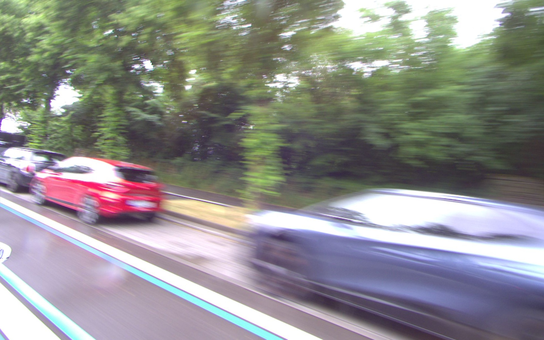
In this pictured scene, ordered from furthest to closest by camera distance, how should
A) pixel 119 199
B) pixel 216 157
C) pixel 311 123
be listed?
pixel 216 157
pixel 311 123
pixel 119 199

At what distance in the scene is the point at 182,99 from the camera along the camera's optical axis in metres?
16.4

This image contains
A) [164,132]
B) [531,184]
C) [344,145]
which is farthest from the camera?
[164,132]

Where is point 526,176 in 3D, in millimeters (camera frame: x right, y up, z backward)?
(9003, 41, -9957)

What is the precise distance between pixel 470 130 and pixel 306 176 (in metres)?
6.87

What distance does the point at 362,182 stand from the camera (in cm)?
1226

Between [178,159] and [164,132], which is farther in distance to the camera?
[164,132]

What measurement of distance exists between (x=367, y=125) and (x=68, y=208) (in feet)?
33.8

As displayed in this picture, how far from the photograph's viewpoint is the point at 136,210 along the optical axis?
20.9 feet

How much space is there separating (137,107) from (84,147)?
13.7 meters

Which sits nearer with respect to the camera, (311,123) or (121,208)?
(121,208)

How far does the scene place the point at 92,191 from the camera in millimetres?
6059

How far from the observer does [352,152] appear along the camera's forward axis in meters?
12.8

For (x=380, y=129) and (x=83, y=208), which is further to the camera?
(x=380, y=129)

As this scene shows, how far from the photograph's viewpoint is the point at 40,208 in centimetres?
702

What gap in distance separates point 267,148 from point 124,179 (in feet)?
12.1

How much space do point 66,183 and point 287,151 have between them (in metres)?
9.34

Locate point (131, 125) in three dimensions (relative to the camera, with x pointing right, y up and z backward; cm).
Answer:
(-1030, 366, -2029)

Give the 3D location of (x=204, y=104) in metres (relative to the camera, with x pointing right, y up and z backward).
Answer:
(-4.80, 4.90, -19.52)

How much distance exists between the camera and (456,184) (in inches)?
431

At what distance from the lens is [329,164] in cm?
1481

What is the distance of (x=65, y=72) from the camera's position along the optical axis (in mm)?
17105

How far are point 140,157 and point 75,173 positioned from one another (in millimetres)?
14315
